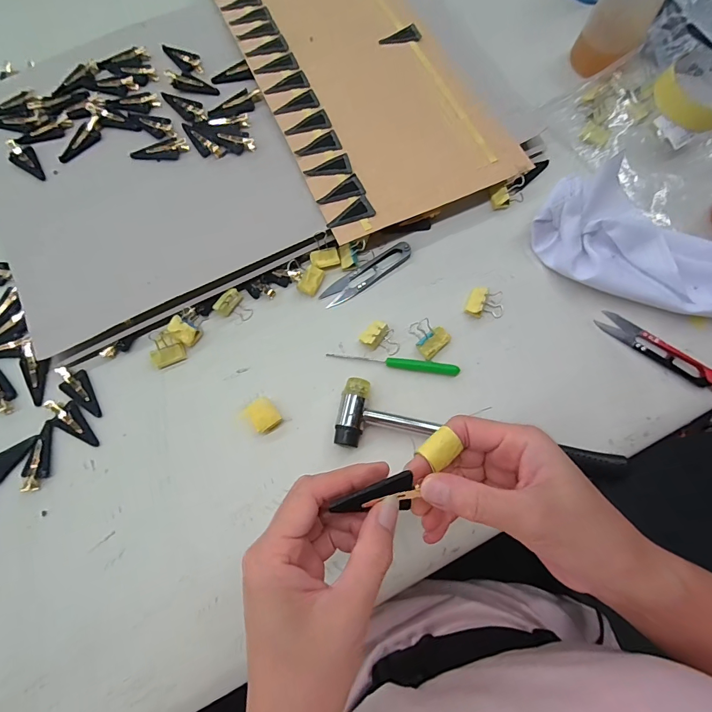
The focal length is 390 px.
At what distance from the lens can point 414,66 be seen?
439mm

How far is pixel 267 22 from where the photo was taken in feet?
1.478

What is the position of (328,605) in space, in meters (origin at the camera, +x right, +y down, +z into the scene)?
(-0.013, 0.119, 0.188)

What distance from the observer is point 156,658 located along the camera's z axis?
0.307 meters

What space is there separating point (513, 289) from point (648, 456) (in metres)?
1.452

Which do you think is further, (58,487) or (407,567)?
(58,487)

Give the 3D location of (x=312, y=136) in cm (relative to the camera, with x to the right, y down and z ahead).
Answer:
(-4.5, -22.8, 40.8)

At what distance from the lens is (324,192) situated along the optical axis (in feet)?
1.279

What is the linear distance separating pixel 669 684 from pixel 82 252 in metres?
0.540

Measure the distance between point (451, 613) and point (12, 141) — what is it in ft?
2.129

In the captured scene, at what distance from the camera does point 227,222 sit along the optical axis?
40.8 cm

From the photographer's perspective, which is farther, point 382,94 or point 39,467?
point 382,94

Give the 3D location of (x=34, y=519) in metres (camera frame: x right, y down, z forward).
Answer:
(-0.278, 0.141, 0.339)

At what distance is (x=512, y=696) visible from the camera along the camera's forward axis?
0.707 feet

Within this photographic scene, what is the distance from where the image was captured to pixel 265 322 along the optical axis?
38.7 centimetres

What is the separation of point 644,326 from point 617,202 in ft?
0.402

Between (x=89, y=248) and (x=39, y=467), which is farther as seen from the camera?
(x=89, y=248)

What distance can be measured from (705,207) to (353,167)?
1.208 feet

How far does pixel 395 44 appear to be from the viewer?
44.4 cm

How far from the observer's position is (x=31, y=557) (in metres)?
0.332

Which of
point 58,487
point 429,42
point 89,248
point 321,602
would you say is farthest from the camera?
point 429,42

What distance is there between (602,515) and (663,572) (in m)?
0.043

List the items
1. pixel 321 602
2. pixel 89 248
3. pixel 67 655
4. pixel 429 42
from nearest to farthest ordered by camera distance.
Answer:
pixel 321 602, pixel 67 655, pixel 89 248, pixel 429 42
